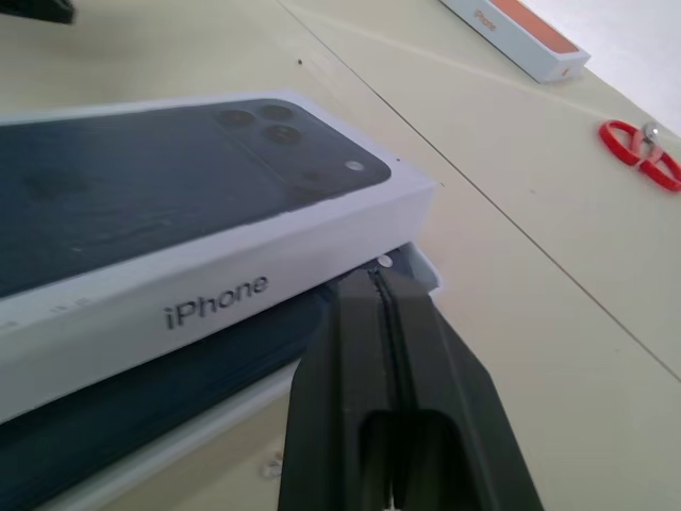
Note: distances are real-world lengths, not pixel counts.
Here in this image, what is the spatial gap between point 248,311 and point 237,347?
0.037 feet

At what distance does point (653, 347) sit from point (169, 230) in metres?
0.26

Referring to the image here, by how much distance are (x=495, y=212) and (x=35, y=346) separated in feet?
0.78

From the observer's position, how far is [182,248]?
0.350ft

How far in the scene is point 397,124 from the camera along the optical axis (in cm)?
28.9

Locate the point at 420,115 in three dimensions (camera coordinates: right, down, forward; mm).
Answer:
(62, -100, 307)

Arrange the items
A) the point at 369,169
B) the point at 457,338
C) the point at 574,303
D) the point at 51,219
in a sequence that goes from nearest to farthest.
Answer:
the point at 457,338, the point at 51,219, the point at 369,169, the point at 574,303

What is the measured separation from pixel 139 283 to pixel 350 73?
263 millimetres

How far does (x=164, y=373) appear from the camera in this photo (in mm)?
114

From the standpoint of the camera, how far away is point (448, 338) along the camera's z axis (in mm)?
70

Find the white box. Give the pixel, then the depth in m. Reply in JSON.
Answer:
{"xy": [422, 263], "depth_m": 0.196}

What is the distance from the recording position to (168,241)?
107 mm

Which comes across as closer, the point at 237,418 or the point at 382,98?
the point at 237,418

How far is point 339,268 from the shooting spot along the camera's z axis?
0.15 m

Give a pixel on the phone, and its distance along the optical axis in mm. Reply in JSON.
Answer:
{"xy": [193, 367], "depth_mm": 118}

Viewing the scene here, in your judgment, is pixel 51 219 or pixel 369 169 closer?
pixel 51 219

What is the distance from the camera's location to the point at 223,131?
0.16 metres

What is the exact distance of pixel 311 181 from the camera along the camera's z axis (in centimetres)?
14.6

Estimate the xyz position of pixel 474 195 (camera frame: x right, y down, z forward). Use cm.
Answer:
(8.6, -3.6, 26.4)
